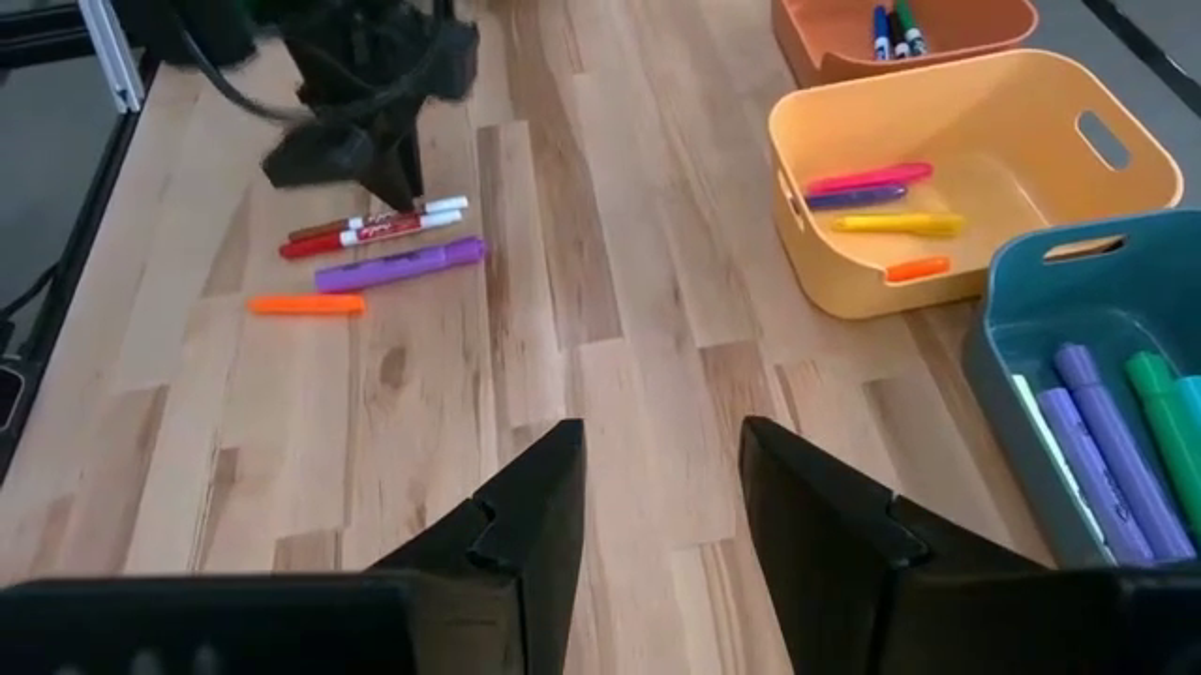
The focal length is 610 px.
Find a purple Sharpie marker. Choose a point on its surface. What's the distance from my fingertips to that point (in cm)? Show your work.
Where the fingertips would meet: at (668, 441), depth: about 10.9 cm
Purple Sharpie marker: at (348, 278), depth: about 42.8 cm
Ahead = object depth - fingertip depth = 42.8 - 10.9 = 31.9 cm
Right of the fingertips: about -19.5 cm
Down from the fingertips: about -6.0 cm
Distance = sqrt(ahead^2 + right^2 + down^2) = sqrt(31.9^2 + (-19.5)^2 + (-6.0)^2) = 37.9 cm
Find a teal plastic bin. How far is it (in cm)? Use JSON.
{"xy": [1108, 293], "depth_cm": 36.0}
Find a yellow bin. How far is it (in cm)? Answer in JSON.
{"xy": [1044, 156], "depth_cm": 40.8}
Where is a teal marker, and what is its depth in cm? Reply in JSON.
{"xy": [914, 38], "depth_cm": 50.6}
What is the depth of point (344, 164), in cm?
33.6
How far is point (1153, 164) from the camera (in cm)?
34.1
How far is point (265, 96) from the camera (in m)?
0.56
